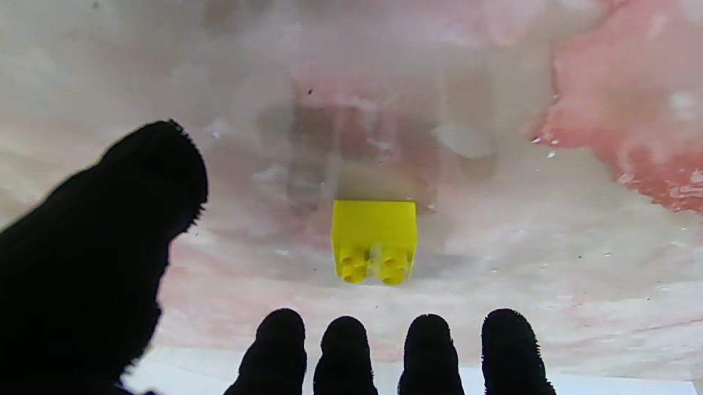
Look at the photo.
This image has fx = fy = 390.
### Tell me the distance from the camera to the spot at [620, 360]. Use cm.
Looks like 33.5 centimetres.

### Hey, which is nearer the camera, the spot at [337, 206] or the spot at [29, 56]?
The spot at [29, 56].

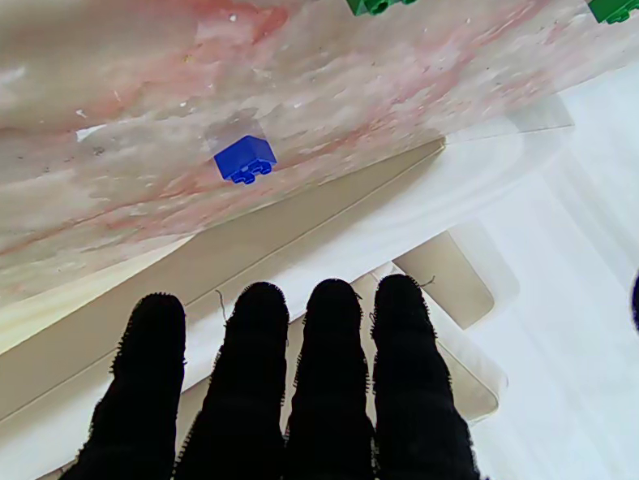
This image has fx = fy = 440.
### Tell me the distance from the camera to the spot at [7, 478]. Use cm.
Looks like 40.0 centimetres.

### Hey, which is nearer the camera, the spot at [207, 110] or the spot at [515, 55]?
The spot at [207, 110].

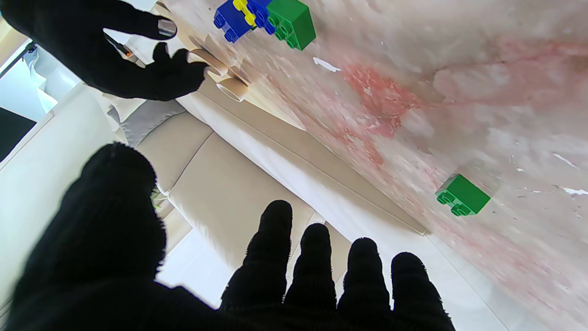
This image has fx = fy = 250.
### Tell me the distance from the camera to the spot at [155, 127]. Use cm.
Looks like 73.3 centimetres.

### Hey, which is nearer the camera, the spot at [553, 253] or the spot at [495, 226]?
The spot at [553, 253].

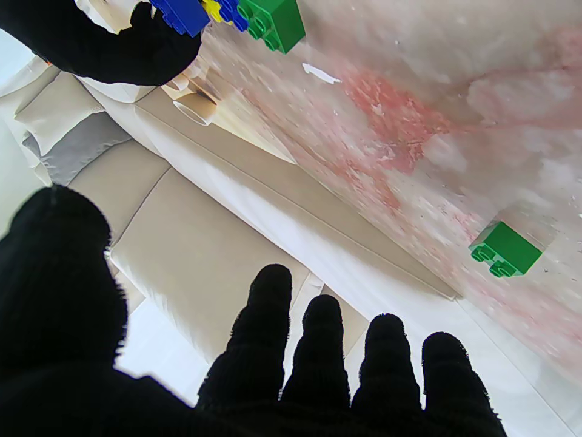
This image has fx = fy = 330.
### Tell me the distance from the camera to the spot at [377, 58]. Use cm.
Looks like 17.6 centimetres.

### Hey, which is nearer the camera, the spot at [306, 188] or the spot at [382, 197]?
The spot at [382, 197].

